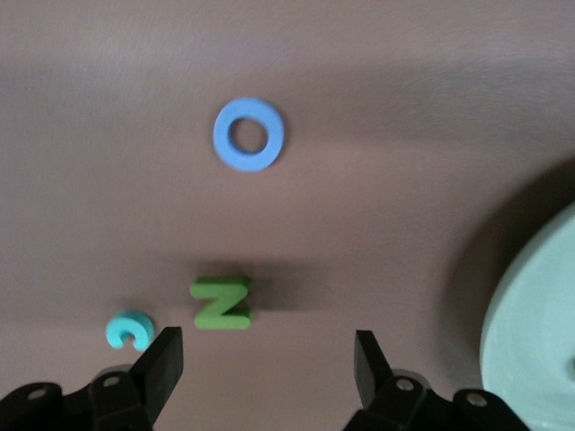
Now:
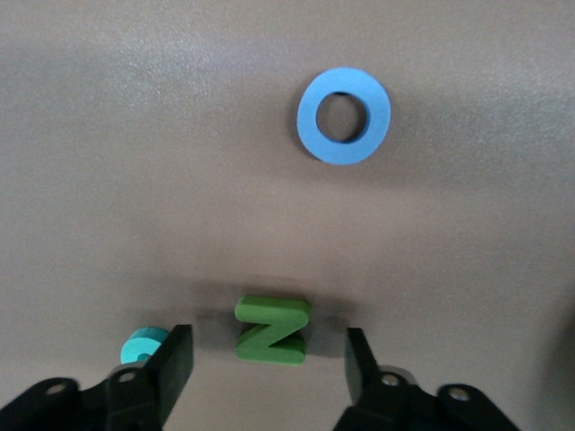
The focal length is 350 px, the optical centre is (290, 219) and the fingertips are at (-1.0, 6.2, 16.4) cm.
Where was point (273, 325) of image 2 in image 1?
[221, 298]
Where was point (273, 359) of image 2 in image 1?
[225, 325]
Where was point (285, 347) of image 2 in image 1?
[233, 314]
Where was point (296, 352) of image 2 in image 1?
[243, 317]
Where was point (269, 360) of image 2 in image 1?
[222, 326]
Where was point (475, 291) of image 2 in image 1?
[375, 255]
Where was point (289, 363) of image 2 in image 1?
[239, 326]
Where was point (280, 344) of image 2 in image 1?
[229, 312]
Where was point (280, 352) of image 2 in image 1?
[230, 319]
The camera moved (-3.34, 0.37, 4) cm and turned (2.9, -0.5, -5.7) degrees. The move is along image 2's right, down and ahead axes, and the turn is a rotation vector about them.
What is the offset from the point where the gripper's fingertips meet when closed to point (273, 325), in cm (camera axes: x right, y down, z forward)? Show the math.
Match in image 1: (221, 298)
Lens distortion: small
Corrected for the turn = (221, 298) rotated by (-2.9, 0.5, 5.7) degrees = (215, 309)
Shift in x = 215 - 273 = -58 px
Pixels from centre = 215 - 290 = -75 px
Depth = (focal length * move right - pixels from centre * move ahead) / shift = (350 * (-3.34) - (-75) * 4) / (-58) = (-1169 - (-300)) / (-58) = -869 / (-58) = 15.0 cm
Right of the camera = (x - centre x) * depth / focal length = (273 - 290) * 15.0 / 350 = -0.7 cm
Down from the camera = (y - centre y) * depth / focal length = (325 - 219) * 15.0 / 350 = 4.5 cm
Offset = (right, down, depth) - fingertips = (-0.7, 4.5, 15.0) - (-1.0, 6.2, 16.4) = (0.3, -1.7, -1.4) cm
Between the fingers? maybe
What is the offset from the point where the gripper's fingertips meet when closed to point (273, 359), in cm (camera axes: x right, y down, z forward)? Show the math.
Match in image 1: (225, 325)
Lens distortion: small
Corrected for the turn = (225, 325) rotated by (-2.9, 0.5, 5.7) degrees = (216, 337)
Shift in x = 216 - 273 = -57 px
Pixels from centre = 216 - 290 = -74 px
Depth = (focal length * move right - pixels from centre * move ahead) / shift = (350 * (-3.34) - (-74) * 4) / (-57) = (-1169 - (-296)) / (-57) = -873 / (-57) = 15.3 cm
Right of the camera = (x - centre x) * depth / focal length = (273 - 290) * 15.3 / 350 = -0.7 cm
Down from the camera = (y - centre y) * depth / focal length = (359 - 219) * 15.3 / 350 = 6.1 cm
Offset = (right, down, depth) - fingertips = (-0.7, 6.1, 15.3) - (-1.0, 6.2, 16.4) = (0.3, -0.1, -1.1) cm
Between the fingers? yes
